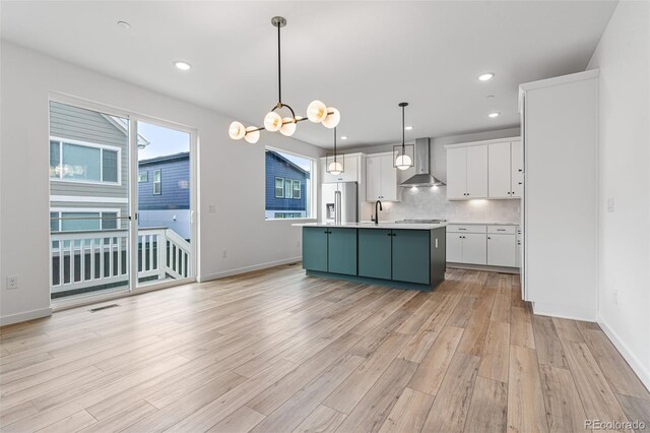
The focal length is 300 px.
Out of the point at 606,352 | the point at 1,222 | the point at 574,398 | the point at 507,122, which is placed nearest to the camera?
the point at 574,398

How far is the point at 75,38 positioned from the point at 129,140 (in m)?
1.36

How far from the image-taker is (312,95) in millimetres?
4262

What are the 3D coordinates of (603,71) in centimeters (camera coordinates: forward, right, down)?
(273, 251, -130)

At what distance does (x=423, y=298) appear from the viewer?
377cm

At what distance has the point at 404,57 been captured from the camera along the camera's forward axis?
321 centimetres

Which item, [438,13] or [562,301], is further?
[562,301]

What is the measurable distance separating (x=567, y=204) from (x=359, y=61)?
2589 mm

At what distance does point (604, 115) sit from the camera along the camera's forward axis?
106 inches

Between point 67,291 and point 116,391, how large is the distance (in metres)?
2.52

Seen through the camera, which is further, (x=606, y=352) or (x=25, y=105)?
(x=25, y=105)

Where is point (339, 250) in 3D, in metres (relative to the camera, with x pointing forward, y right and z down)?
(4.75, 0.23, 0.53)

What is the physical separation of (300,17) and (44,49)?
2.69m

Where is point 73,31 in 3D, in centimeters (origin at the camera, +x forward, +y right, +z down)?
(276, -229, -169)

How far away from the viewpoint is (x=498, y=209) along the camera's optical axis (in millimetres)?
5918

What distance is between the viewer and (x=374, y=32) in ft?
9.07

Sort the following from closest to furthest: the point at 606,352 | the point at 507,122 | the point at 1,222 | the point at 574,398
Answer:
the point at 574,398
the point at 606,352
the point at 1,222
the point at 507,122

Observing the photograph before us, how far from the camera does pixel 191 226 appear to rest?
15.5 feet

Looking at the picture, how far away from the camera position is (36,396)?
5.78 ft

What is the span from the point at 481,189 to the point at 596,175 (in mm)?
2905

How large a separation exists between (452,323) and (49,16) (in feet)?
14.7

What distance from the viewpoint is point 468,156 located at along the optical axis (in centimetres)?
588

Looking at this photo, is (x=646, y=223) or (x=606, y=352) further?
(x=606, y=352)
